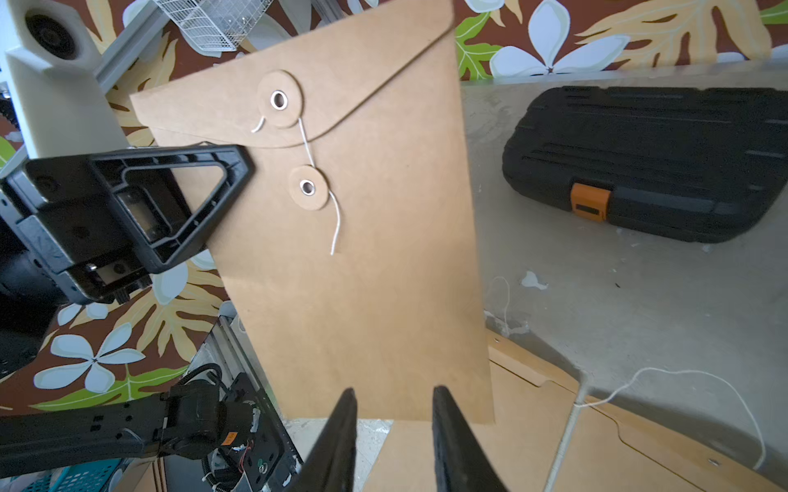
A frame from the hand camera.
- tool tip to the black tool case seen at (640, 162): 351 mm
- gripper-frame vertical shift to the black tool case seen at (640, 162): 31 mm up
